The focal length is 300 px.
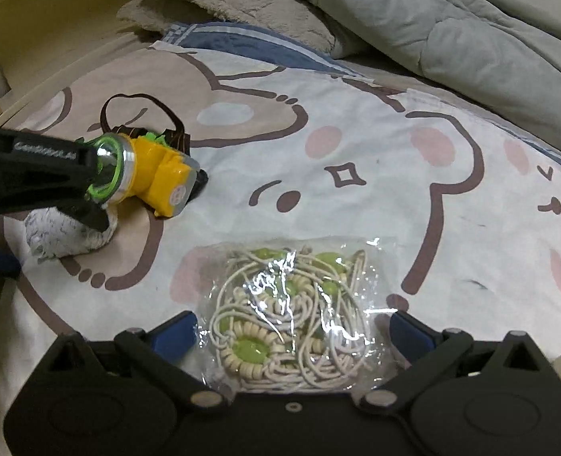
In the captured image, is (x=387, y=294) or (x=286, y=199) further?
(x=286, y=199)

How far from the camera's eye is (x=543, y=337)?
13.8 cm

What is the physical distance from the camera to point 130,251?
0.20 metres

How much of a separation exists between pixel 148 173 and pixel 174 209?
0.04m

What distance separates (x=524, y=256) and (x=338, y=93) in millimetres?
253

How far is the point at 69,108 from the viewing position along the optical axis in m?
0.30

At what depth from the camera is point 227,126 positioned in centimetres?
28.7

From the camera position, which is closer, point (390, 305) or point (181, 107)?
point (390, 305)

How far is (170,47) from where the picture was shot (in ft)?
1.34

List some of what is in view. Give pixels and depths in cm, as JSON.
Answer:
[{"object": "beige fleece blanket", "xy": [230, 6], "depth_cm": 38.3}, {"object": "grey quilt", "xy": [449, 22], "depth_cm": 35.1}, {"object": "headlamp", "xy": [150, 170], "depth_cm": 19.7}]

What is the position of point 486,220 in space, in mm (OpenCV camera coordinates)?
(169, -8, 202)

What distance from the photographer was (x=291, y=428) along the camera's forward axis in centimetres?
4.7

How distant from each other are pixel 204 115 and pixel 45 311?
24.7 cm

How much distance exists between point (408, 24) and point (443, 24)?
69 mm

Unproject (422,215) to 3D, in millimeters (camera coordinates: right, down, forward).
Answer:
(108, -10, 209)

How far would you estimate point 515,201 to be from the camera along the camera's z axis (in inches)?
8.18

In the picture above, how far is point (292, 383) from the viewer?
0.12 meters

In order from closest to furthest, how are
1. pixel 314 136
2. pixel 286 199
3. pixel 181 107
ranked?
pixel 286 199 < pixel 314 136 < pixel 181 107
